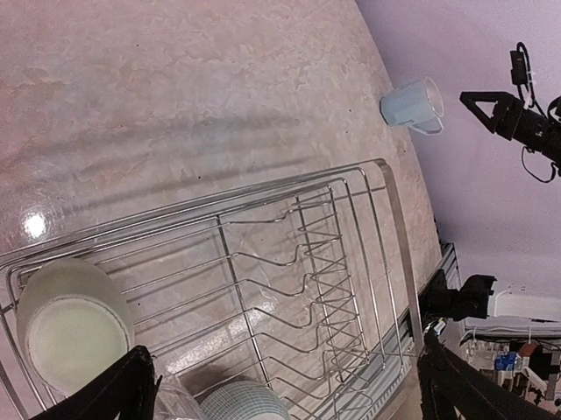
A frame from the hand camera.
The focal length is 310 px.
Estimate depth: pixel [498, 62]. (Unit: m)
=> Approximately 0.494 m
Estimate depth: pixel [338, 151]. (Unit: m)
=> Approximately 0.469 m
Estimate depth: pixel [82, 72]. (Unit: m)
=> Approximately 0.242 m
